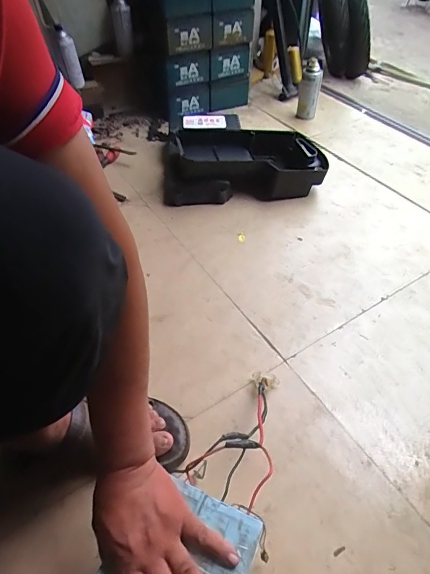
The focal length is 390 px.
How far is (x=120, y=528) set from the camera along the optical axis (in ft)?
1.365

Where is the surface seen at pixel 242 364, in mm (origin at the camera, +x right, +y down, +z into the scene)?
(50, 140, 714)

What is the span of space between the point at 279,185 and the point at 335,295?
0.373m

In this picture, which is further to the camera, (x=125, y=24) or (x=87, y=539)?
(x=125, y=24)

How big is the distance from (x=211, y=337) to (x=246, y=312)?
0.295 feet

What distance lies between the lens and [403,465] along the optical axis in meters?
0.595

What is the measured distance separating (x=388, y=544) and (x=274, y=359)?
1.026 ft

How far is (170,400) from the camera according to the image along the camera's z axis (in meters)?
0.677

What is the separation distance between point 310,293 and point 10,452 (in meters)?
0.604

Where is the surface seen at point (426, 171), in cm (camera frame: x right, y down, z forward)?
(63.0, -34.4, 116.8)

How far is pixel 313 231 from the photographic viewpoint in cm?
97.3

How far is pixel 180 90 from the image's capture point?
1311 mm

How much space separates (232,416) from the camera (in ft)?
2.162

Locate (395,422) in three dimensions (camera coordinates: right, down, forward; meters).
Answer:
(0.294, 0.220, 0.641)

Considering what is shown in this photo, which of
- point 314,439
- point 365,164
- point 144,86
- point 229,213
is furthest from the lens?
point 144,86

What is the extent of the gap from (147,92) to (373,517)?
1.328 m

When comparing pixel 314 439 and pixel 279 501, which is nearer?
pixel 279 501

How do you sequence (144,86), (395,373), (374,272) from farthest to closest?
(144,86), (374,272), (395,373)

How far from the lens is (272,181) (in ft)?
3.382

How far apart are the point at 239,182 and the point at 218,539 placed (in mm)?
840

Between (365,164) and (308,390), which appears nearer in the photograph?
(308,390)

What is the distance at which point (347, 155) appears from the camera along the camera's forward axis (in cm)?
117.1

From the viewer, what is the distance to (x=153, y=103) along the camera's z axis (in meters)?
1.338
